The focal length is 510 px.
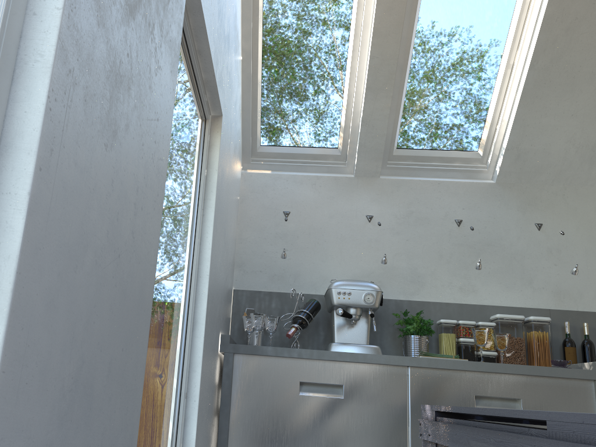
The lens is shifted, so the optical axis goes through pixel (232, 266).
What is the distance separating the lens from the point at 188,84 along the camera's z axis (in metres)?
2.03

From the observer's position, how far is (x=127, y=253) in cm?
110

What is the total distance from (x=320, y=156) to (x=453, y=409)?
2823mm

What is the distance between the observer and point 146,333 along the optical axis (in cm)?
129

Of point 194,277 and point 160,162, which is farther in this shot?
point 194,277

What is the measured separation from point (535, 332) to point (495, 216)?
0.83 meters

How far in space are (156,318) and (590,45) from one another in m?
3.15

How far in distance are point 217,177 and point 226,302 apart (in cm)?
92

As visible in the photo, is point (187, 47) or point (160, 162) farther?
point (187, 47)

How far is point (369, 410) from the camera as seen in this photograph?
2750 millimetres

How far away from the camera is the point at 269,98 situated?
3608 millimetres

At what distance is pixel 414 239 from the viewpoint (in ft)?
11.6

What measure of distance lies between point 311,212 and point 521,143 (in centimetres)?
147

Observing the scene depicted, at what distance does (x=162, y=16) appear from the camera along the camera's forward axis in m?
1.29

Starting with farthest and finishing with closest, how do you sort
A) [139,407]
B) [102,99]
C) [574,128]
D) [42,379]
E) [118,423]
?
[574,128] > [139,407] > [118,423] > [102,99] > [42,379]

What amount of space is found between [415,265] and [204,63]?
81.5 inches

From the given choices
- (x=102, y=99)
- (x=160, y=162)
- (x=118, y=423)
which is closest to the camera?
(x=102, y=99)

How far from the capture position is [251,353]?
285cm

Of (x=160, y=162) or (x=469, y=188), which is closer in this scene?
(x=160, y=162)

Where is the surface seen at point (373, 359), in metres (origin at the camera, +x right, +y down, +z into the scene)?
(0.76, 0.51, 2.79)

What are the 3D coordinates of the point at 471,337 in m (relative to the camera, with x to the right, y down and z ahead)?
(1.48, 0.44, 3.19)

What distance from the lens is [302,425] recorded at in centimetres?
276

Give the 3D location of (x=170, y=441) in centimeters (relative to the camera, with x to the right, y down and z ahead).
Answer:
(-26, 69, 201)
